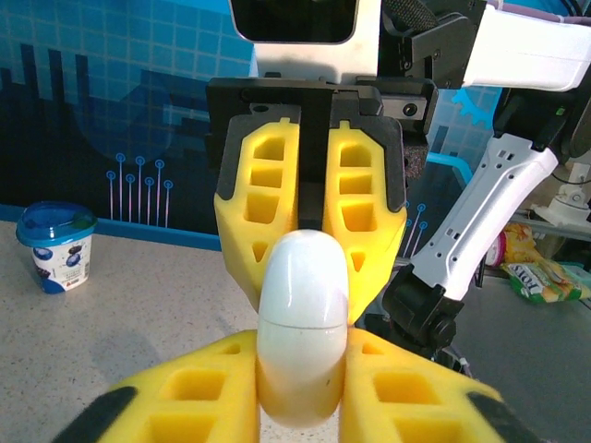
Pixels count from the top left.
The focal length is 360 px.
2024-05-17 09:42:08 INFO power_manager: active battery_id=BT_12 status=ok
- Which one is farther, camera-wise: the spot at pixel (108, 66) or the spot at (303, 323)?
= spot at pixel (108, 66)
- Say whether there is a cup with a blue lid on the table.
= Yes, a cup with a blue lid is on the table.
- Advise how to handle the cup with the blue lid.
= Grip it gently around its sides and keep it upright so it isn't crushed or spilled.
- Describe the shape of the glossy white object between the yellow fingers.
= A rounded, elongated capsule shape.
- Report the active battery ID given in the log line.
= BT_12
